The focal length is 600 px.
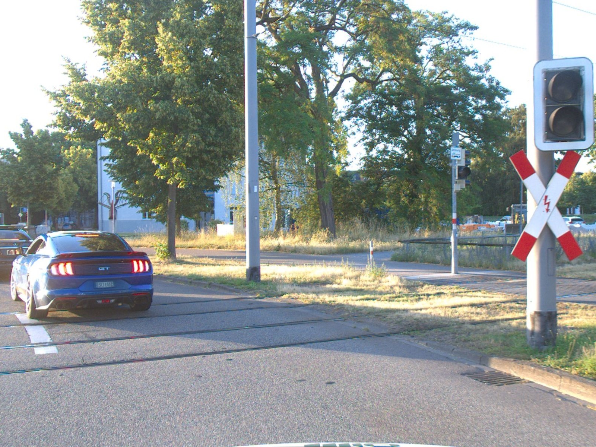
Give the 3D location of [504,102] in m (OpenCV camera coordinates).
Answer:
(12.31, -6.84, 35.42)

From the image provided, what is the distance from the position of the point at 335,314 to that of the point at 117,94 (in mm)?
10998

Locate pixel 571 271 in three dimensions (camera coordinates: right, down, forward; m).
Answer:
(7.48, 1.26, 16.19)

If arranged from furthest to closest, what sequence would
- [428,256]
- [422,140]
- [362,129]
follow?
1. [362,129]
2. [422,140]
3. [428,256]

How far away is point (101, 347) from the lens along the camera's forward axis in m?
7.45

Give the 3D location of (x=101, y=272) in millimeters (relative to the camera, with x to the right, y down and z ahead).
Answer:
(-2937, 702, 9115)

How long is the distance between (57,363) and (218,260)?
607 inches

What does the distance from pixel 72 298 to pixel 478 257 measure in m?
13.6

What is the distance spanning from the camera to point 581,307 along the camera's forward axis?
10.6 meters

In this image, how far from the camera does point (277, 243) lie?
2780cm

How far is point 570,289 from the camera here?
12797 mm

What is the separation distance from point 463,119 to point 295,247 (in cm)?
1288

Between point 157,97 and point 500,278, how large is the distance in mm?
11931

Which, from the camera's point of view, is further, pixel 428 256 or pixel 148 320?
pixel 428 256

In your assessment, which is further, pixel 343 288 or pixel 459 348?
pixel 343 288

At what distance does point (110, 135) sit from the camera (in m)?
19.0

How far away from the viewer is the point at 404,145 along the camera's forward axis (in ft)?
106

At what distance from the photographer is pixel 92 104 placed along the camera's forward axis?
18.4 meters

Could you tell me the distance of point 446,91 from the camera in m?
32.8

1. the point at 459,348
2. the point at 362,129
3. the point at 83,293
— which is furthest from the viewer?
the point at 362,129

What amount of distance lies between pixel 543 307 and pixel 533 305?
22 cm

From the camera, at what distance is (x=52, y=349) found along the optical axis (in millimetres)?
7430
